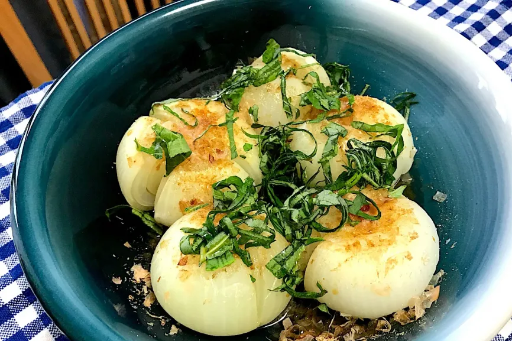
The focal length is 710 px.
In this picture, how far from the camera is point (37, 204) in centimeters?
I'd say 36.1cm.
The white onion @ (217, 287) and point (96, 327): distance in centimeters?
I get 6.0cm.
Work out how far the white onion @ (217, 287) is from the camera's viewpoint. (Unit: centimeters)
Close to 34.8cm.
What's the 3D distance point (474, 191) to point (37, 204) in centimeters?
My estimate is 23.6cm.
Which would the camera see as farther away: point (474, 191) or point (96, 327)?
Point (474, 191), I'd say.
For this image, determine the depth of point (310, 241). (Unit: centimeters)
Roughly 36.4cm from the viewpoint.
